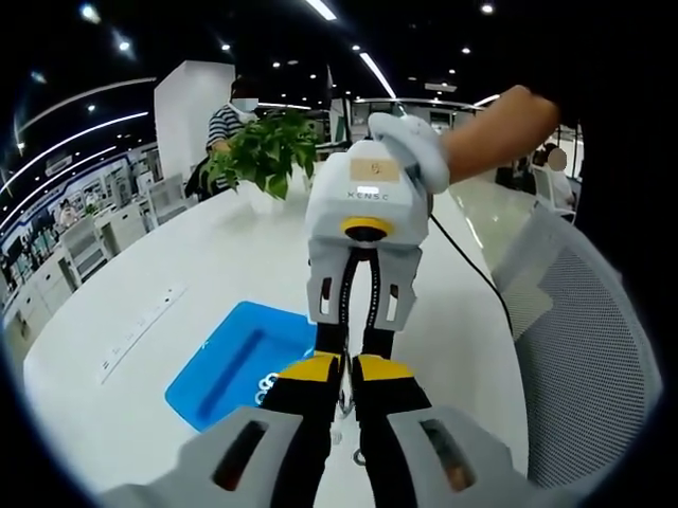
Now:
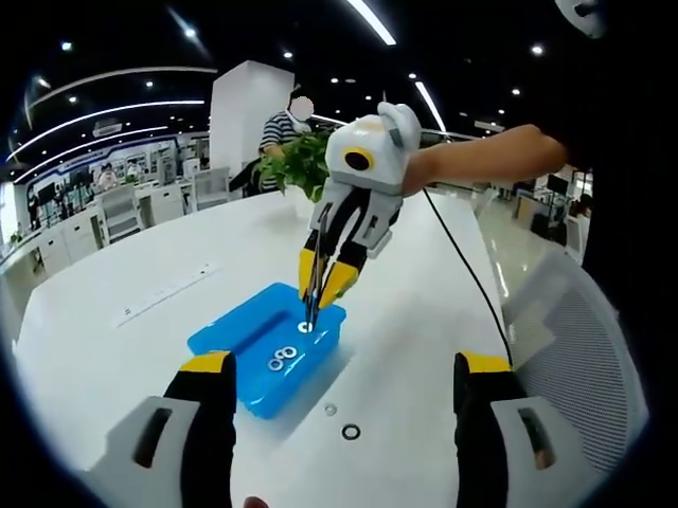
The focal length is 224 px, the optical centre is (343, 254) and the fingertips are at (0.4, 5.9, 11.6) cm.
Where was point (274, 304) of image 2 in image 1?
[247, 325]
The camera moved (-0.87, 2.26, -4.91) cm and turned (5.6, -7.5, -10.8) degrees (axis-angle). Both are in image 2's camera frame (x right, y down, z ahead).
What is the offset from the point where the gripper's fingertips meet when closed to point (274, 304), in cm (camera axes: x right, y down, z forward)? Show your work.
Match in image 1: (247, 325)
Lens distortion: too large to triangulate
Estimated depth ≈ 31.8 cm
Right of the camera ≈ -10.3 cm
Down from the camera ≈ 7.4 cm
Offset = (right, down, depth) - fingertips = (-10.3, 7.4, 31.8) - (0.4, 5.9, 11.6) = (-10.7, 1.5, 20.2) cm
Is that point where the fingertips would close? no
